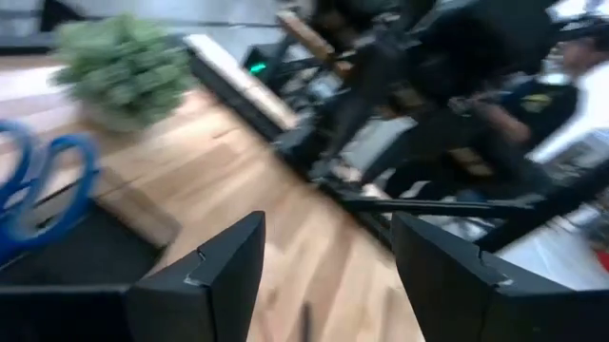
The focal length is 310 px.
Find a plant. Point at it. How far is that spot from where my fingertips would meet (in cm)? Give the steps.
Where the fingertips would meet: at (335, 227), depth: about 11.0 cm
Plant: at (126, 72), depth: about 33.4 cm
Forward = object depth - fingertip depth = 33.4 - 11.0 = 22.4 cm
Right of the fingertips: about -20.7 cm
Down from the fingertips: about -13.0 cm
Straight-line distance = sqrt(forward^2 + right^2 + down^2) = sqrt(22.4^2 + (-20.7)^2 + (-13.0)^2) = 33.2 cm
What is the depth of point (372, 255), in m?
0.58
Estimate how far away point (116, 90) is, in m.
0.33
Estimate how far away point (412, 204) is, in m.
0.57
